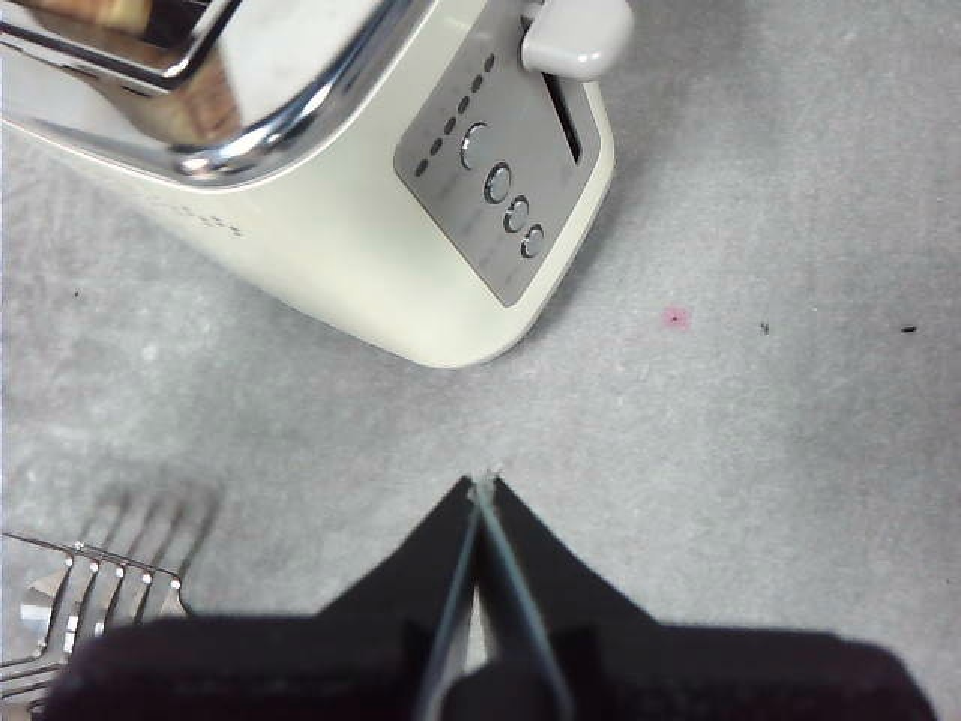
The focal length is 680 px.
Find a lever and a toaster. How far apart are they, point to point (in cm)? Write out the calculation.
Lever: pixel (574, 33), depth: about 19.8 cm
Toaster: pixel (302, 226), depth: about 19.3 cm
Gap across the image: about 9.6 cm
Depth gap = 19.8 - 19.3 = 0.5 cm
Total distance = sqrt(gap across the image^2 + depth gap^2) = sqrt(9.6^2 + 0.5^2) = 9.6 cm
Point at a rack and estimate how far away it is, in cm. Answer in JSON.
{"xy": [75, 603], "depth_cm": 36.7}
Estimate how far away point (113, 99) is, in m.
0.185
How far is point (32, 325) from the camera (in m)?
0.446
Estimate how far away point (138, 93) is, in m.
0.183
